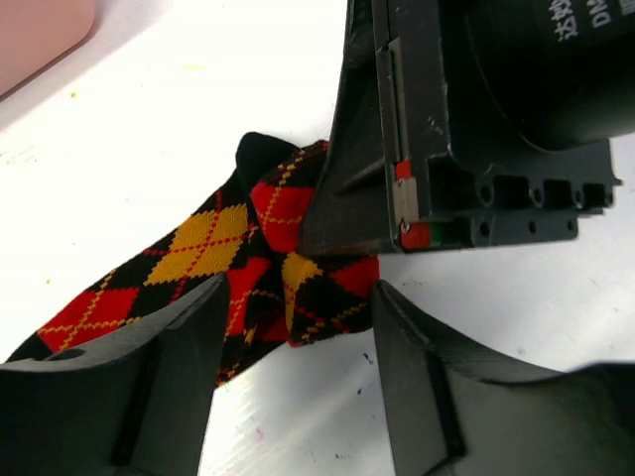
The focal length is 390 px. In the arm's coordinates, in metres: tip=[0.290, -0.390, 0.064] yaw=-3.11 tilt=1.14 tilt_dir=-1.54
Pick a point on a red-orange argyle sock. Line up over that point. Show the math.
Red-orange argyle sock: pixel (292, 297)
Going straight down, the gripper lands at: (301, 288)
Error right in the image: about -0.004 m
Error up in the image: about -0.002 m
Image right, in the arm's axes = (cos(yaw), sin(yaw)) = (cos(-3.11), sin(-3.11)) = (-1.000, -0.032)
Image up, in the arm's axes = (-sin(yaw), cos(yaw)) = (0.032, -1.000)
Move = error right * image right + error up * image up = -0.004 * (-1.000, -0.032) + (-0.002) * (0.032, -1.000) = (0.004, 0.002) m
New position = tip + move = (0.290, -0.390) + (0.004, 0.002) = (0.294, -0.388) m
Length of the move = sqrt(0.004^2 + 0.002^2) = 0.004 m
Lined up before moving (within 0.02 m)? 0.004 < 0.02, so yes
